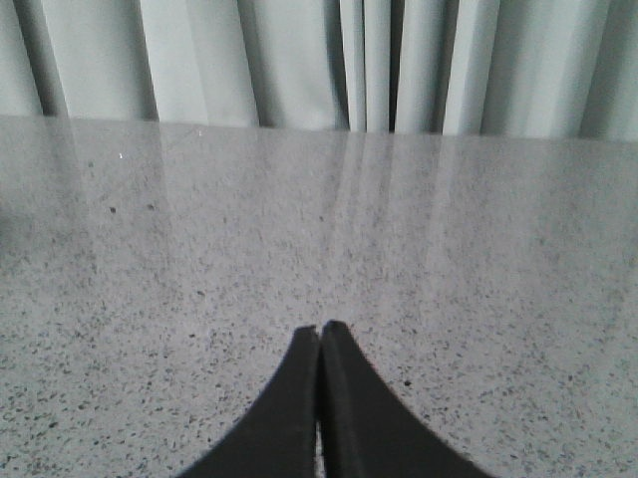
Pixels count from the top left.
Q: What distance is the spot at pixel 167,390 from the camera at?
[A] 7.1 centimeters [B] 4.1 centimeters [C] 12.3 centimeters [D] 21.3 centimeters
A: D
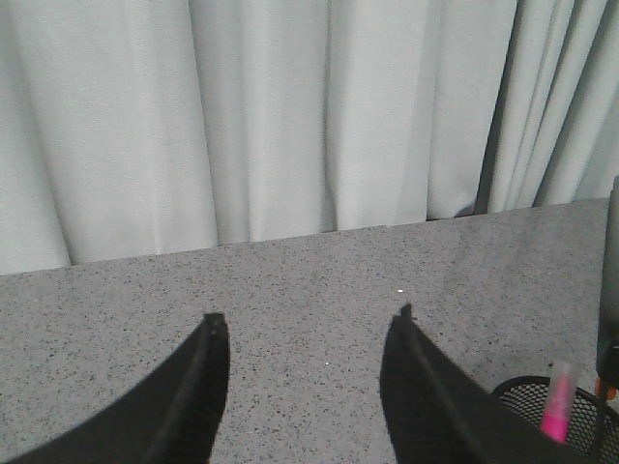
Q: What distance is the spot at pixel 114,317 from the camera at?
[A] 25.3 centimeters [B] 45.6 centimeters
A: B
